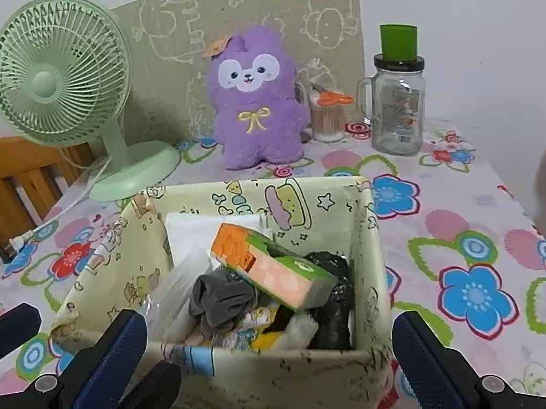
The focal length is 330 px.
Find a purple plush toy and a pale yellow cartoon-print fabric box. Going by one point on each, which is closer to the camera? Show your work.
Purple plush toy: at (260, 120), depth ≈ 44.9 cm
Pale yellow cartoon-print fabric box: at (311, 212), depth ≈ 26.4 cm
Comparison: 26.4 < 44.9
Closer: pale yellow cartoon-print fabric box
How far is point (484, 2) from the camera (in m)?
0.399
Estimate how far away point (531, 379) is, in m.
0.177
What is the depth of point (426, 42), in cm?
46.9
